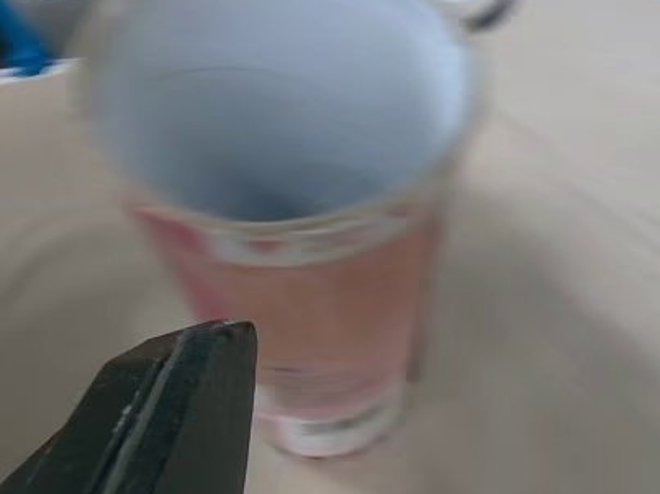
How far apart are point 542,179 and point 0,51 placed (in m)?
0.272

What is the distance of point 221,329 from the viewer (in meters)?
0.087

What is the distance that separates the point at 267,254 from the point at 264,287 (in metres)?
0.012

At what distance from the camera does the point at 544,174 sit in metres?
0.371

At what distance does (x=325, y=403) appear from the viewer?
6.97 inches

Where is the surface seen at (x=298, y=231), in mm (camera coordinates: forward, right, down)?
(113, -5, -3)

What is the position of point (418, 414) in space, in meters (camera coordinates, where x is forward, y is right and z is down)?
(0.228, 0.032, 0.061)

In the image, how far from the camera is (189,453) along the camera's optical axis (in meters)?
0.069

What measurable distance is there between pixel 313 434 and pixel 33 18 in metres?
0.188

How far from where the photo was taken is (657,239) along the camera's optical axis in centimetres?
30.6

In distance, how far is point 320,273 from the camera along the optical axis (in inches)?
4.92

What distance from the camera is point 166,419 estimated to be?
0.067 metres

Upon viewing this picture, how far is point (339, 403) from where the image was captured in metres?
0.178

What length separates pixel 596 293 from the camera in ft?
0.899

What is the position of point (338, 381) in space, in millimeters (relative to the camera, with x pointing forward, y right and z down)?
(167, 2, 35)
